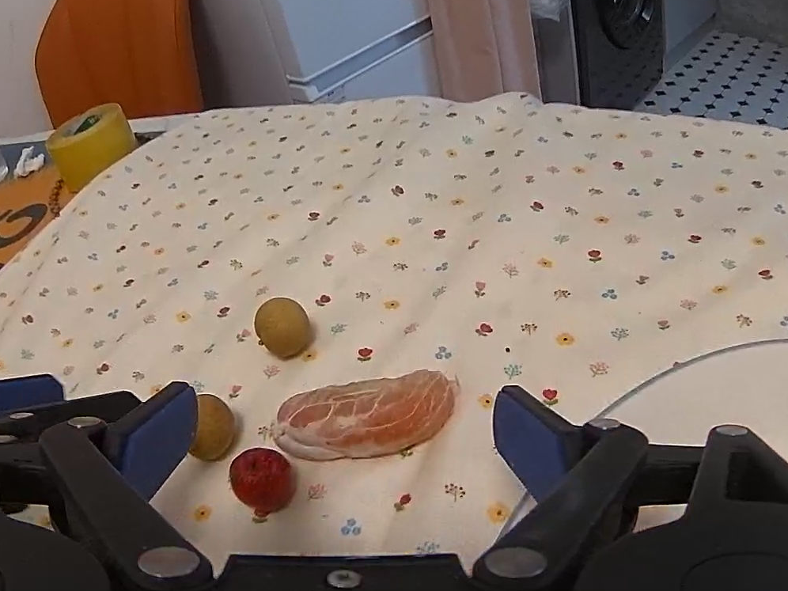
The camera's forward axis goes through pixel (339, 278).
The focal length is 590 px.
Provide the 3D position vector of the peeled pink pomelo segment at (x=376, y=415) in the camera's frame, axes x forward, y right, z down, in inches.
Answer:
(8.2, 0.5, 2.3)
